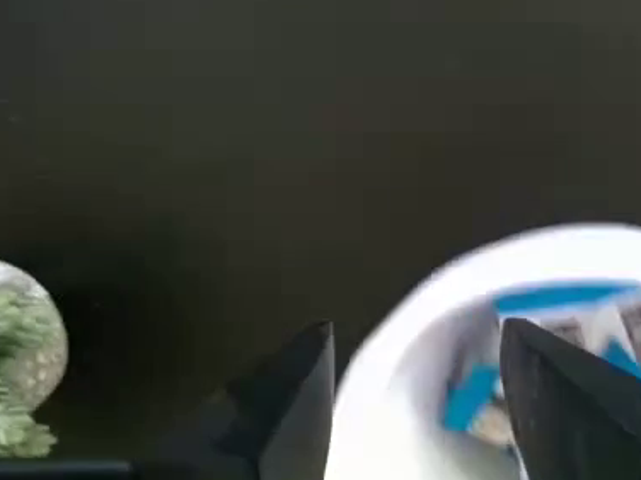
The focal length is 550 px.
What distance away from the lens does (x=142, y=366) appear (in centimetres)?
31.7

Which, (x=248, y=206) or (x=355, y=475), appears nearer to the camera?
(x=355, y=475)

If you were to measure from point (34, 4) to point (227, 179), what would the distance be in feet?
0.424

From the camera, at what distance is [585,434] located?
69mm

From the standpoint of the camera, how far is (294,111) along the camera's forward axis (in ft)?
0.837

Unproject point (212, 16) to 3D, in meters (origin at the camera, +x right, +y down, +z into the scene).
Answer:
(-0.049, -0.102, 0.258)

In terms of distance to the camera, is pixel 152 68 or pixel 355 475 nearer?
pixel 355 475

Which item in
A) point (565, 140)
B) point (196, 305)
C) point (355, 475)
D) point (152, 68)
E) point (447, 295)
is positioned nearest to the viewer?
point (447, 295)

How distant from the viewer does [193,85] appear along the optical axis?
10.57 inches

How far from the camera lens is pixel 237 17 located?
0.254 metres

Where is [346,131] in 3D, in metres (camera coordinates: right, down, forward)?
(0.012, -0.049, 0.249)

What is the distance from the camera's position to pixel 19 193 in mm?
316

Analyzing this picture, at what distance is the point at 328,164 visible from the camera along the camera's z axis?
0.256 m

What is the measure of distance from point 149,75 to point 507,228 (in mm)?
184

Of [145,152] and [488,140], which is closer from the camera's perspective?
[488,140]

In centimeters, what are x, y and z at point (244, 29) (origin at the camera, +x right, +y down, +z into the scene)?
(-3.4, -9.5, 25.4)

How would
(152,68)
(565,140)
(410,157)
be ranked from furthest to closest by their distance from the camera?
(152,68)
(410,157)
(565,140)

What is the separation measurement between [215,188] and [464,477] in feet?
0.567

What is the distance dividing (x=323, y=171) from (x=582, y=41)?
12.2 centimetres

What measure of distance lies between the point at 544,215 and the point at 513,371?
15.3 centimetres

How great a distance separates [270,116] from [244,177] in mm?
32

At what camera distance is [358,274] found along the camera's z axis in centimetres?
26.3

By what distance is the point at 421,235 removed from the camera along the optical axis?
24.8 cm
